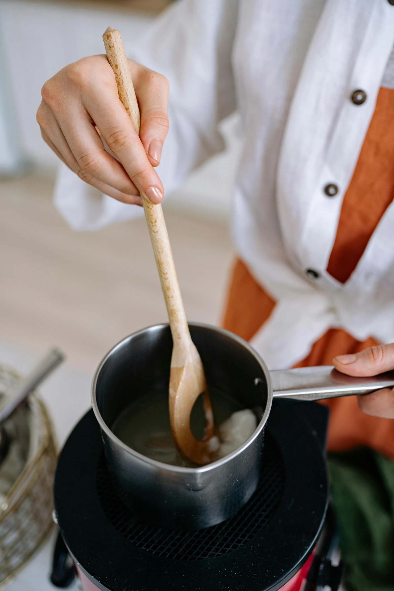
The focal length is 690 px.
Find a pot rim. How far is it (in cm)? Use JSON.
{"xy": [169, 465], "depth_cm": 51.3}
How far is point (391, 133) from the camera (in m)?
0.736
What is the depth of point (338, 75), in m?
0.731
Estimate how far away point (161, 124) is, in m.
0.589
